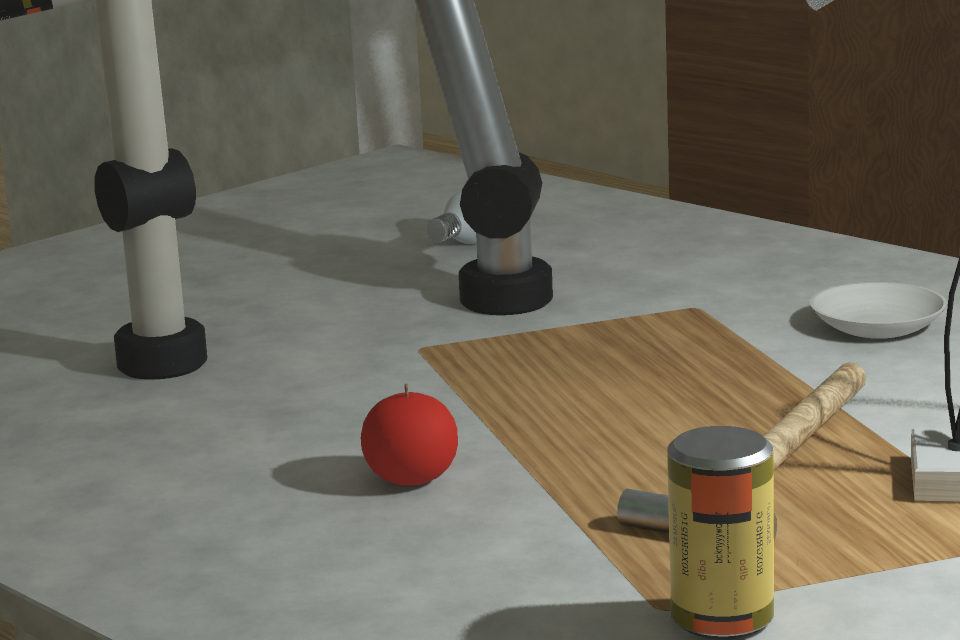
### How much farther from the camera is the bowl at column 878, row 308 than the can at column 721, row 531 in metres?
0.62 metres

### What's farther from the viewpoint: the point at column 727, row 559 or the point at column 537, row 216?
the point at column 537, row 216

### Distance of the point at column 396, row 537 relative to the bowl at column 878, row 308 in metres?
0.62 metres

### How far back from the lens is the point at column 396, row 537 in metres?
1.54 metres

### what is distance of the point at column 173, row 253 to the camera
(Unit: metres)
1.87 metres

### What's the range from the camera to the point at column 497, row 240 in metres?
2.00 metres

